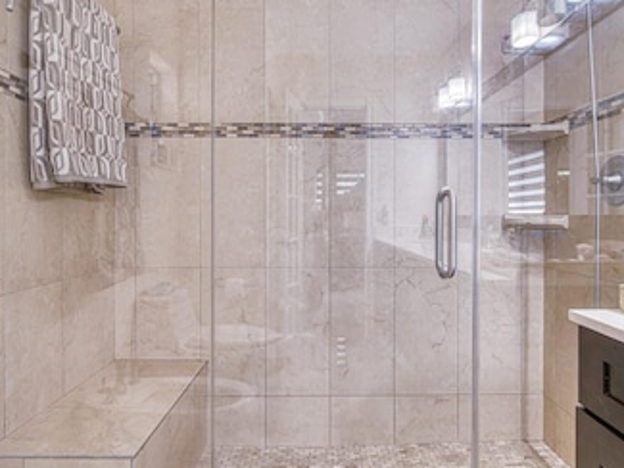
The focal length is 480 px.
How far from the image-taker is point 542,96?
1804mm

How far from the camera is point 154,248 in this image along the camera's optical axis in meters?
1.98

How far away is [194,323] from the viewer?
1.95 metres

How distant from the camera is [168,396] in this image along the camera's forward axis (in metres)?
1.78

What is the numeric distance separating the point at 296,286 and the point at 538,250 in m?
0.95

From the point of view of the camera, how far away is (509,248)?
72.4 inches

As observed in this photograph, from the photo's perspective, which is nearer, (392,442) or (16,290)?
(16,290)

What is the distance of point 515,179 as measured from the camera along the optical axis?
182cm

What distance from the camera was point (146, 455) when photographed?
4.76ft

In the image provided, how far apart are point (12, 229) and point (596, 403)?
1.61 meters

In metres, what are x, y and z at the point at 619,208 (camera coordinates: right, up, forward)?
(1.01, 0.09, 1.56)

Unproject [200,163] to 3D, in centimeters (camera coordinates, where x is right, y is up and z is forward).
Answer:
(-44, 28, 195)

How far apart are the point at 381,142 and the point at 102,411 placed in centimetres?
139

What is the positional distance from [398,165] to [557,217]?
2.04 ft

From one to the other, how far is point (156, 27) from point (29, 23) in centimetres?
56

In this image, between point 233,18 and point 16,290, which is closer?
point 16,290

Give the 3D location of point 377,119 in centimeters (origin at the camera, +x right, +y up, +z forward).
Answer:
(26, 45, 188)

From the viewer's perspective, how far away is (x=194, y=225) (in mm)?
1949

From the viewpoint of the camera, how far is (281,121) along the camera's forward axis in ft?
6.18

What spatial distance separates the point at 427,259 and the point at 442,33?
871mm
